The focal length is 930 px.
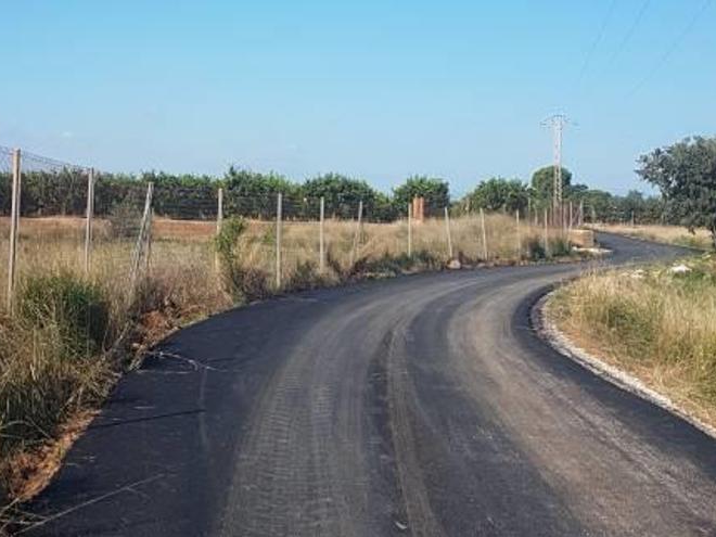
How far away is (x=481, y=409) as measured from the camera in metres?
9.09

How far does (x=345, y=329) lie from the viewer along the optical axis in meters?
14.8

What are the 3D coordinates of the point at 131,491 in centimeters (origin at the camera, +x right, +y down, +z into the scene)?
(-146, 144, 595)

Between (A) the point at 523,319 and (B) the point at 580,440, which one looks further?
(A) the point at 523,319

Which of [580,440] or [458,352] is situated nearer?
[580,440]

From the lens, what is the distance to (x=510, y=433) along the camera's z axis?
8130 mm

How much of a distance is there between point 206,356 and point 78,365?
2.59 m

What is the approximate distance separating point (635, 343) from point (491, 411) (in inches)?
215

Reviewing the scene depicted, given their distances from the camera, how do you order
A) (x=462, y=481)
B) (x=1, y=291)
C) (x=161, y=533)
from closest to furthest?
1. (x=161, y=533)
2. (x=462, y=481)
3. (x=1, y=291)

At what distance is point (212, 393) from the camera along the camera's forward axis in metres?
9.20

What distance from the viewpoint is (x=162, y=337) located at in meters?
13.0

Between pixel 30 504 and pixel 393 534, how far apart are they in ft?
7.17

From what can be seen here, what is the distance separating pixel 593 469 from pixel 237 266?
13.2m

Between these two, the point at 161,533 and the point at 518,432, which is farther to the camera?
the point at 518,432

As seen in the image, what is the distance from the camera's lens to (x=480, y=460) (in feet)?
23.5

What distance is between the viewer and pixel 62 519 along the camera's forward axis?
5.35m

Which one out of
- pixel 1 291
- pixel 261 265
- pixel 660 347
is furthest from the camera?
pixel 261 265

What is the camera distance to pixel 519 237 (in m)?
43.5

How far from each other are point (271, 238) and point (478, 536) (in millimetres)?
18135

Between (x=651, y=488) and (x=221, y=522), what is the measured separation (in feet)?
10.0

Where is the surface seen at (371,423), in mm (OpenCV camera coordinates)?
(118, 1364, 8227)

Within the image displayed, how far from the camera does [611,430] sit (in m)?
8.40

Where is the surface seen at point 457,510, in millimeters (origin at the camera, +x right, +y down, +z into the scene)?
(624, 1526, 5929)
